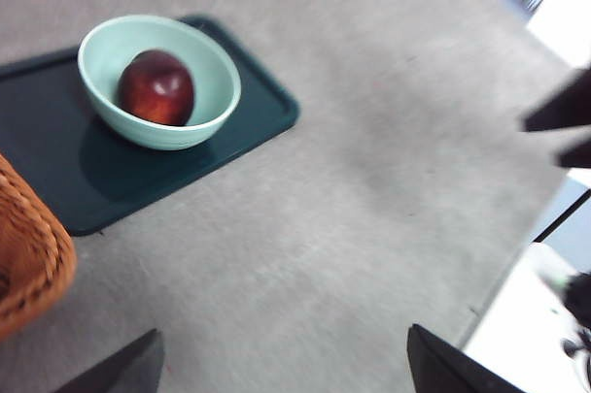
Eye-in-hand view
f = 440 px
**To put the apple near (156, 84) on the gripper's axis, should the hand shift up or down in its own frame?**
up

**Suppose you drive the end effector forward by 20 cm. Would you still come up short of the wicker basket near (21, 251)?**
no

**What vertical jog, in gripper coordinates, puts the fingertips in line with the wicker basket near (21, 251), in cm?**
down: 3.0

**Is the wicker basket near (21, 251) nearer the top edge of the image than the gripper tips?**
yes

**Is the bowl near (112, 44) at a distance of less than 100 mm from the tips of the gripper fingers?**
no

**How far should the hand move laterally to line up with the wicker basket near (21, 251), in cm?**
left: 15.6

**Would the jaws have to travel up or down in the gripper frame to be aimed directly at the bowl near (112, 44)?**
up

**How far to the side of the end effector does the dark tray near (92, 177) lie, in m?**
left: 0.150

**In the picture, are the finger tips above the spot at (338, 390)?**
yes

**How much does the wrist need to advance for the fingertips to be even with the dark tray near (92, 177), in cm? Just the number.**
22.9

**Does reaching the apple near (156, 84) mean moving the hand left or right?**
left

